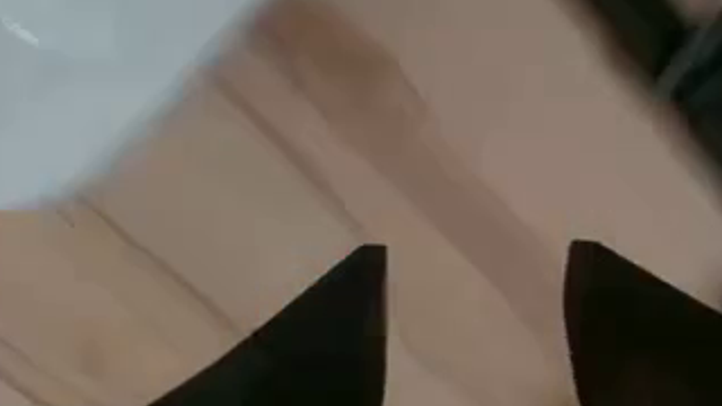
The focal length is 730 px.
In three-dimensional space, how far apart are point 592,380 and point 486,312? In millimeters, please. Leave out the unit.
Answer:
199
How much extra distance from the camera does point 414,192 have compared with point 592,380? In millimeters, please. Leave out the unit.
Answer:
177
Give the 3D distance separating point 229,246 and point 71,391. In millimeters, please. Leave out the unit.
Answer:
81
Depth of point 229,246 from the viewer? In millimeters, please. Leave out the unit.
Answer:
269
